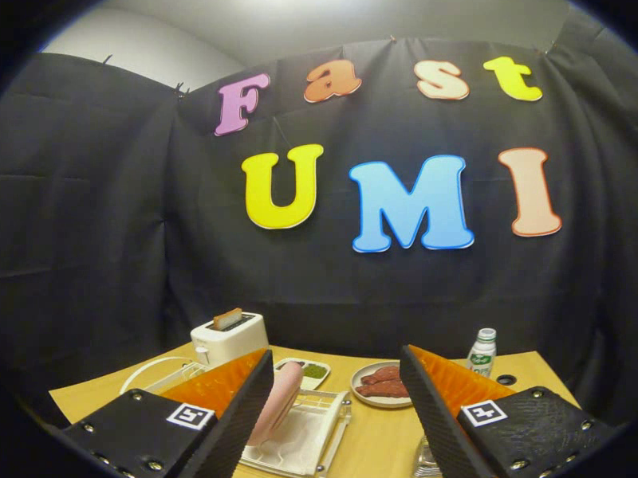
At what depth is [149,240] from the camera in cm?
92.9

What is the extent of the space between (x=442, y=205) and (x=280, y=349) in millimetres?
719

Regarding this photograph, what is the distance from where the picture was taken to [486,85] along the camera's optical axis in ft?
2.019

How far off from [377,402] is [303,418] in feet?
0.508

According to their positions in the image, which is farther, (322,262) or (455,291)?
(322,262)

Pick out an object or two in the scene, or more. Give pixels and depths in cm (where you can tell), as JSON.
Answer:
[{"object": "pink plate", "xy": [277, 399]}, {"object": "clear dish rack", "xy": [310, 436]}, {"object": "small metal basket", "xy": [426, 461]}, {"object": "small white bottle", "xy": [482, 351], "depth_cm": 38.2}, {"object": "white toaster", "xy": [229, 338], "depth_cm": 55.2}]

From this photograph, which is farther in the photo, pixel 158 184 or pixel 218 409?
pixel 158 184

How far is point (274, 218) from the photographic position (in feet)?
2.803

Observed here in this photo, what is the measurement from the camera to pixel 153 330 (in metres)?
0.895

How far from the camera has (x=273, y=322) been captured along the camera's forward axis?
2.763ft

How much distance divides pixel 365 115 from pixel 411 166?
26.1 centimetres

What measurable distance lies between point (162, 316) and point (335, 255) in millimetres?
821

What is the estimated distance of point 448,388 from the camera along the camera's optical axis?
85 millimetres

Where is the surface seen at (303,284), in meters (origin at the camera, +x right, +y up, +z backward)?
(-0.051, -0.164, -0.819)

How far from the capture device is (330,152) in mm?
808

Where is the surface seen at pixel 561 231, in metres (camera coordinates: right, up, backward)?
(0.721, 0.037, -0.533)

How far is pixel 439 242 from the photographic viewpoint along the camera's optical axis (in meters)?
0.688
